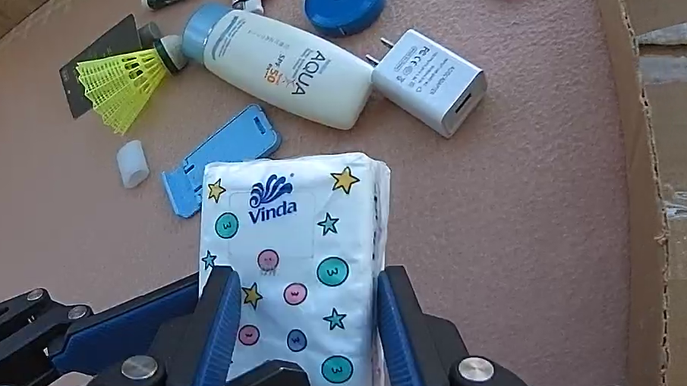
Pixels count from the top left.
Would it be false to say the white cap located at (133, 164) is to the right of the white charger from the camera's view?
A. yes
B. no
A
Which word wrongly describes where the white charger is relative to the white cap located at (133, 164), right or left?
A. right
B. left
B
